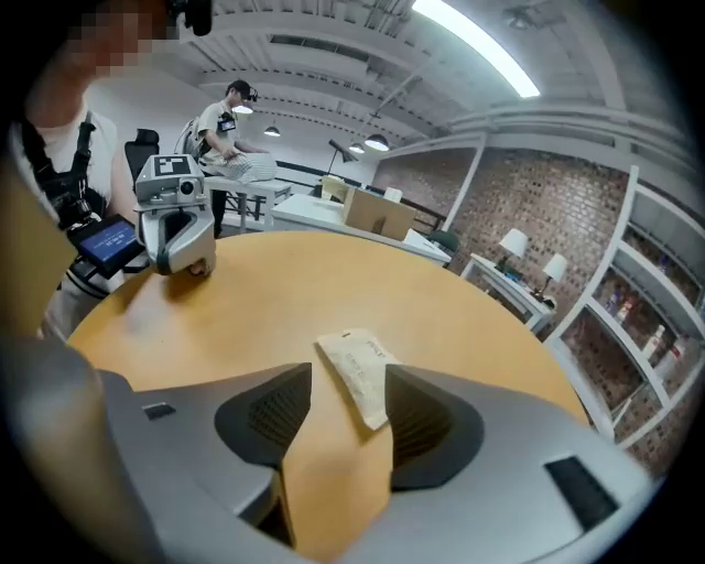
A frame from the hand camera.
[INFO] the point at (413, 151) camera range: 3443 millimetres
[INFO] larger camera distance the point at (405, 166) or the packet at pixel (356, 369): The point at (405, 166)
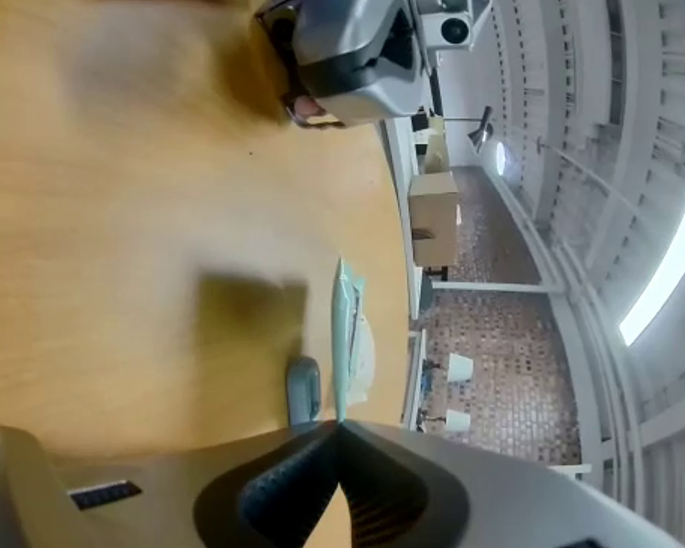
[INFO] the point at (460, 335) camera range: 2280 millimetres
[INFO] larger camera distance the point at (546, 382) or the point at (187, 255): The point at (546, 382)
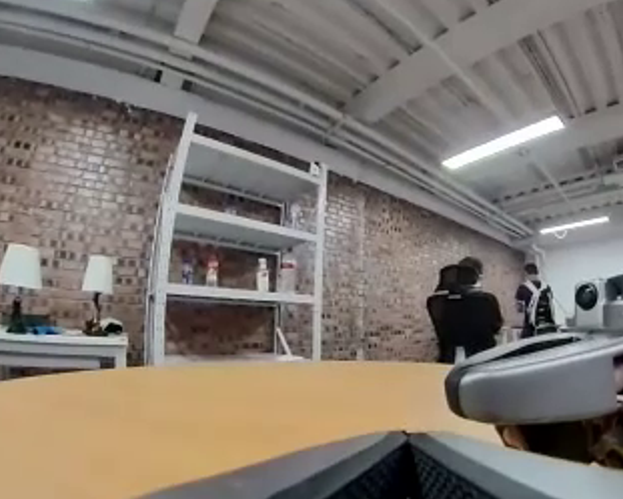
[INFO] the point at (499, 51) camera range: 1898 millimetres
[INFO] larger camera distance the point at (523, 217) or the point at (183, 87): The point at (523, 217)
